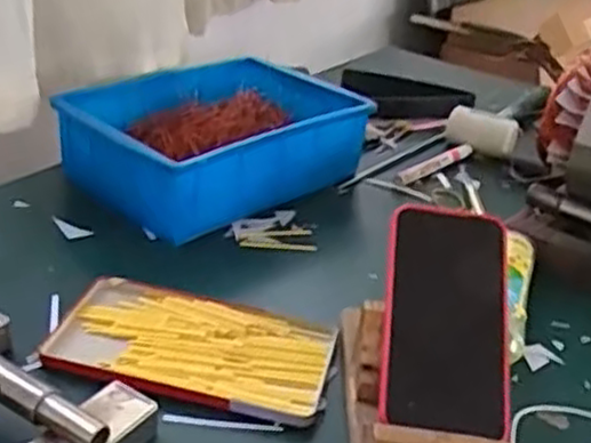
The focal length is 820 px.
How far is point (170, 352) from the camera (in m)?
0.595
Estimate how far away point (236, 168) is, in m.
0.784
